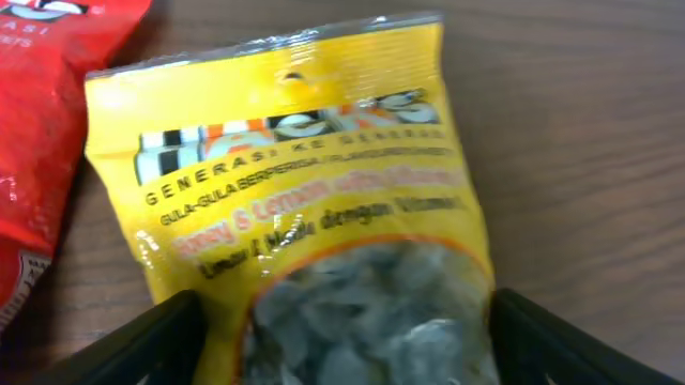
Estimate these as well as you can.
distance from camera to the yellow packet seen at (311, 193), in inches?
About 3.2 in from the camera.
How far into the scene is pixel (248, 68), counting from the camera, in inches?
Close to 3.6 in.
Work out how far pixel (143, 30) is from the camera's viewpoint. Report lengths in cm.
The camera is 13.4 cm from pixel (143, 30).
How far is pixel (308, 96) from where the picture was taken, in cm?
Maybe 9.3 cm.
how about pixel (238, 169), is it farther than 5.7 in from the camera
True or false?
False
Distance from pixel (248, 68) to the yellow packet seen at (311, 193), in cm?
~3.8 cm
